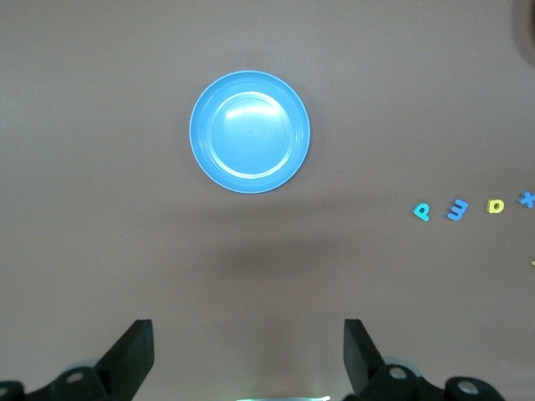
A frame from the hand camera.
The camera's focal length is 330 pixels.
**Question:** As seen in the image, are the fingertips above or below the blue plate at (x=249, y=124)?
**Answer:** below

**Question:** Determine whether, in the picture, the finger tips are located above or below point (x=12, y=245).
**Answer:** below

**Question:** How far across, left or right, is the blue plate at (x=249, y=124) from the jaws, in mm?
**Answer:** 25 millimetres left

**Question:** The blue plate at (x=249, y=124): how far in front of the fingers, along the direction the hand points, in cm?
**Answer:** about 39.5 centimetres

